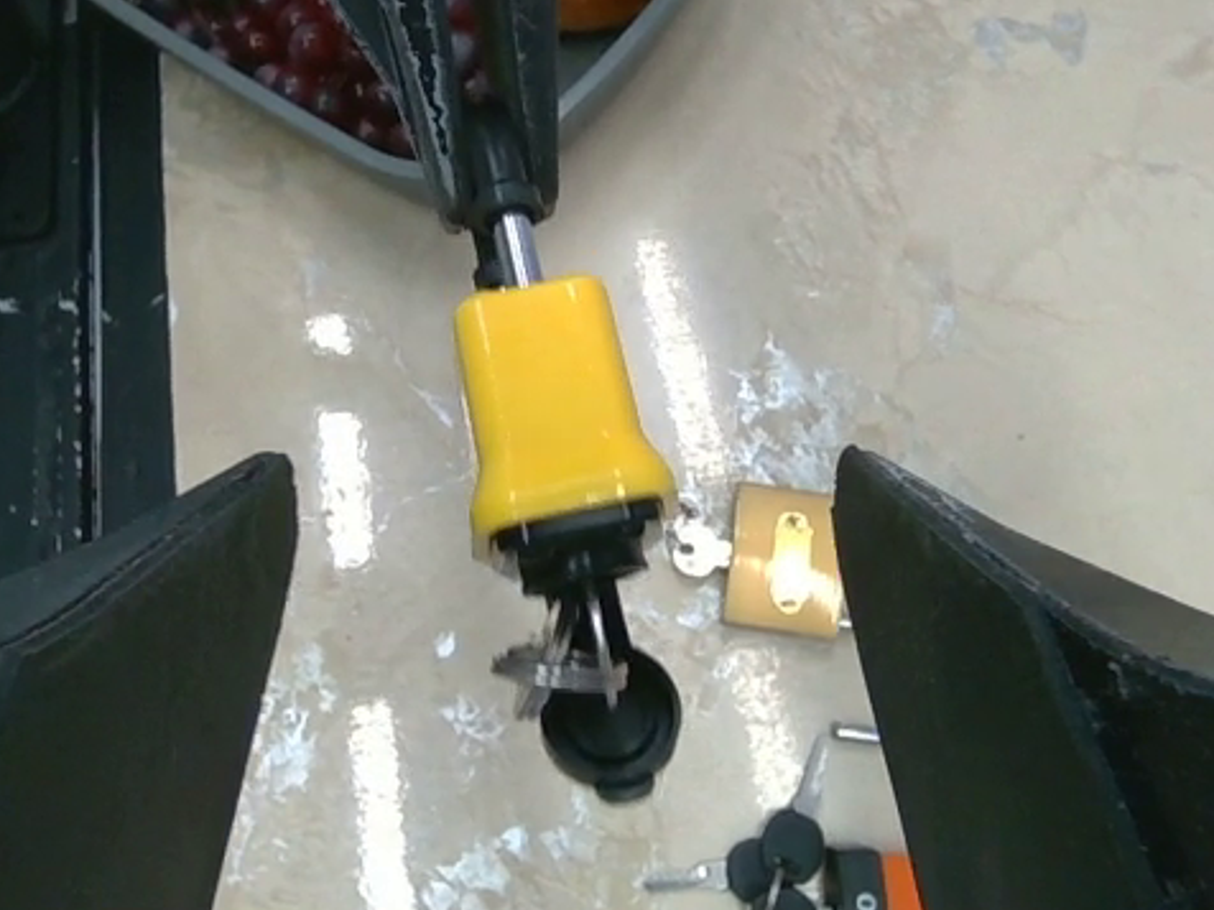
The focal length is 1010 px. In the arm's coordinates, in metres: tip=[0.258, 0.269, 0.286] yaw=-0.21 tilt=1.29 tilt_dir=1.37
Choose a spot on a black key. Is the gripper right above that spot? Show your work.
Black key: at (791, 839)
Going straight down, the gripper lands at: (561, 472)
Error right in the image ≈ 0.068 m
Error up in the image ≈ -0.060 m
Image right, in the arm's axes = (cos(yaw), sin(yaw)) = (cos(-0.21), sin(-0.21)) = (0.978, -0.208)
Image up, in the arm's axes = (-sin(yaw), cos(yaw)) = (0.208, 0.978)
Move = error right × image right + error up × image up = 0.068 × (0.978, -0.208) + (-0.060) × (0.208, 0.978) = (0.054, -0.073) m
Target = tip + move = (0.258, 0.269) + (0.054, -0.073) = (0.312, 0.196) m
Distance to move = √(0.054² + (-0.073)²) = 0.091 m
Lined up (within 0.02 m)? 0.091 ≥ 0.02, so no
